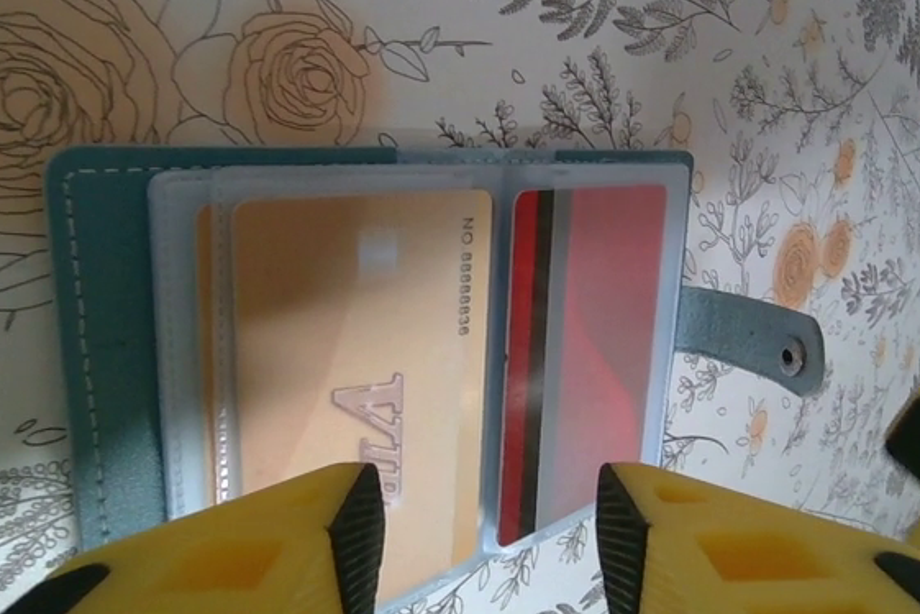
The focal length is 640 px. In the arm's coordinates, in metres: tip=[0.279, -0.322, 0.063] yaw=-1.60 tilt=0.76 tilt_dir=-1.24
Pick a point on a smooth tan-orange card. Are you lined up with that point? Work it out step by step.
Smooth tan-orange card: pixel (361, 289)
Where the gripper would land if it went straight down: (358, 411)
Error right in the picture ≈ 0.001 m
Error up in the picture ≈ 0.024 m
Picture right, in the arm's axes = (cos(yaw), sin(yaw)) = (cos(-1.60), sin(-1.60)) = (-0.029, -1.000)
Picture up, in the arm's axes = (-sin(yaw), cos(yaw)) = (1.000, -0.029)
Move = error right · picture right + error up · picture up = 0.001 · (-0.029, -1.000) + 0.024 · (1.000, -0.029) = (0.024, -0.002) m
Goal = tip + move = (0.279, -0.322) + (0.024, -0.002) = (0.303, -0.324) m
Distance to move = √(0.024² + (-0.002)²) = 0.024 m
Lined up (within 0.02 m)? 0.024 ≥ 0.02, so no
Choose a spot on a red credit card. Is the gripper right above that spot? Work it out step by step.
Red credit card: pixel (587, 243)
Where the gripper would land if it went straight down: (358, 411)
Error right in the picture ≈ 0.062 m
Error up in the picture ≈ 0.024 m
Picture right, in the arm's axes = (cos(yaw), sin(yaw)) = (cos(-1.60), sin(-1.60)) = (-0.029, -1.000)
Picture up, in the arm's axes = (-sin(yaw), cos(yaw)) = (1.000, -0.029)
Move = error right · picture right + error up · picture up = 0.062 · (-0.029, -1.000) + 0.024 · (1.000, -0.029) = (0.022, -0.063) m
Goal = tip + move = (0.279, -0.322) + (0.022, -0.063) = (0.301, -0.385) m
Distance to move = √(0.022² + (-0.063)²) = 0.067 m
Lined up (within 0.02 m)? 0.067 ≥ 0.02, so no
